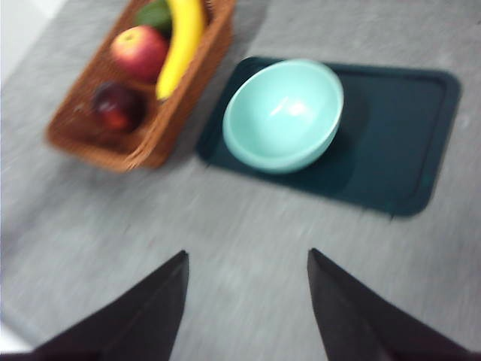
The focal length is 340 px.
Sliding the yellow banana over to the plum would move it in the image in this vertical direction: down.
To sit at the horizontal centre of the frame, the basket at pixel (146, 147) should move right.
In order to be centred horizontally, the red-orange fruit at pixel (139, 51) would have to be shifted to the right.
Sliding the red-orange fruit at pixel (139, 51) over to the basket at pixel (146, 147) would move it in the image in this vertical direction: down.
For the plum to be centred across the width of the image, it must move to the right.
